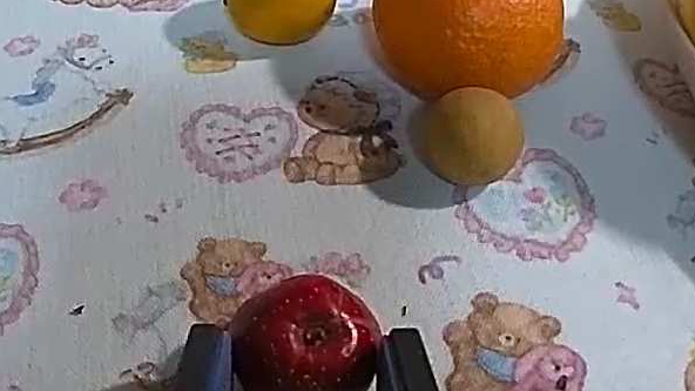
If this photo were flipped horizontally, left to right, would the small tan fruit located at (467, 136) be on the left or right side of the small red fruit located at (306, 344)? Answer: left
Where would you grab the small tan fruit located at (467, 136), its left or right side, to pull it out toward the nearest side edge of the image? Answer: right
